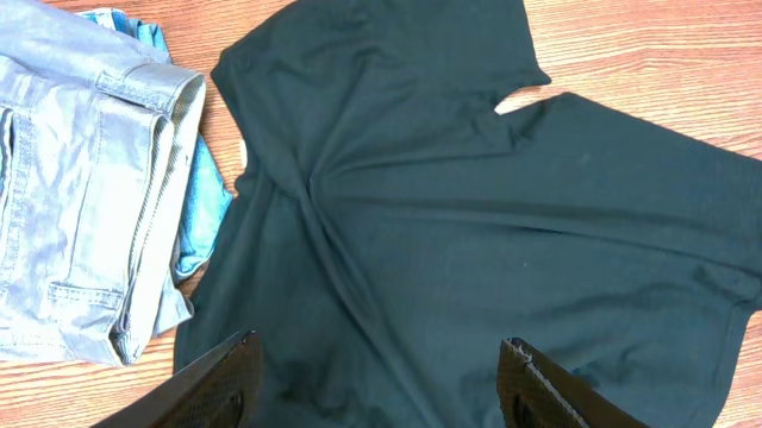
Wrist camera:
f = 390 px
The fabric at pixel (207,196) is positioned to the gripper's left.
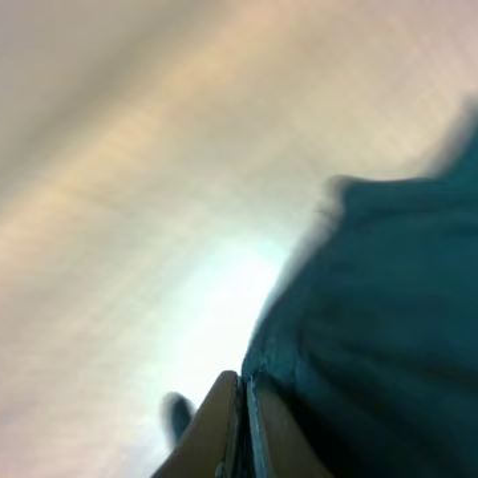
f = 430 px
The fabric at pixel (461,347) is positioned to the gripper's right.
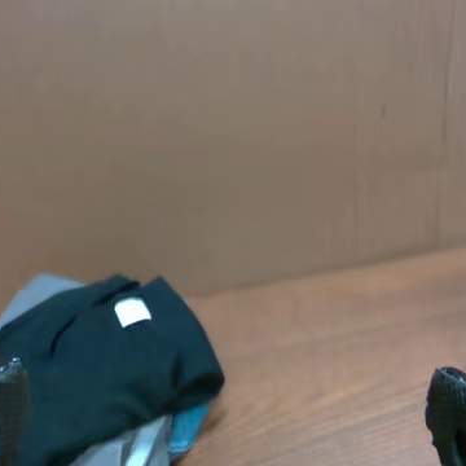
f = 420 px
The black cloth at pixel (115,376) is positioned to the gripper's left.
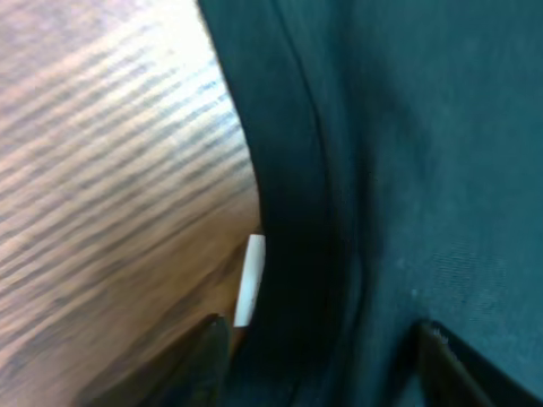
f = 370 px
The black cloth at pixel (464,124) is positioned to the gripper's right.
